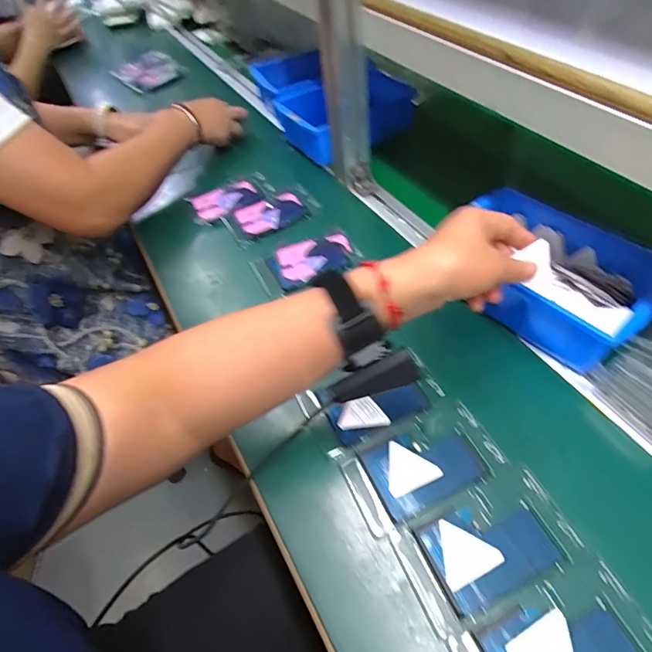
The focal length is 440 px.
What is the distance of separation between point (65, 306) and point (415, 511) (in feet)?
2.048

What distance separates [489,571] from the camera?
0.320m

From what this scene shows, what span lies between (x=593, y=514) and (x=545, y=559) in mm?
153

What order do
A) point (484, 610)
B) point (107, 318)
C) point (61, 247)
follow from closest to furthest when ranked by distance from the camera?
point (484, 610) → point (61, 247) → point (107, 318)

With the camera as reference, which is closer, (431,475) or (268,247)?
(431,475)

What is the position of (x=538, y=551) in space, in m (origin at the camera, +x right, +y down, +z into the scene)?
(0.156, 0.165, 0.323)

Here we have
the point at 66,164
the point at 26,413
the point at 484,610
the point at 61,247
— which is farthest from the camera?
the point at 61,247

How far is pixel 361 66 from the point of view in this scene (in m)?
0.510

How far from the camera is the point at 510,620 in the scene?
0.303 m

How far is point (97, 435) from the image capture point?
0.257 metres

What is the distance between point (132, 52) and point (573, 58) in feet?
4.215

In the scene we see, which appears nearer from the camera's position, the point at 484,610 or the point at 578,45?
the point at 484,610

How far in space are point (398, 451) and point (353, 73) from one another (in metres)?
0.429

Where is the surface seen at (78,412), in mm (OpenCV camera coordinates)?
(-140, 49, 250)

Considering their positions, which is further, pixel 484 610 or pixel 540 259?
pixel 540 259

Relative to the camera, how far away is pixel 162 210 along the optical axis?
67.7cm

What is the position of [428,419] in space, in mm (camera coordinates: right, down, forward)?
(93, 85, 399)

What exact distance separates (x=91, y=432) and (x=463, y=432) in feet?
0.956

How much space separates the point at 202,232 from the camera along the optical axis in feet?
2.067

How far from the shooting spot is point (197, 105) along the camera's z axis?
65.5cm

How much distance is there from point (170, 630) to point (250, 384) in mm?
322

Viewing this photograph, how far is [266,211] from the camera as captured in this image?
60.5 cm

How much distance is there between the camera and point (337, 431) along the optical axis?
1.293ft
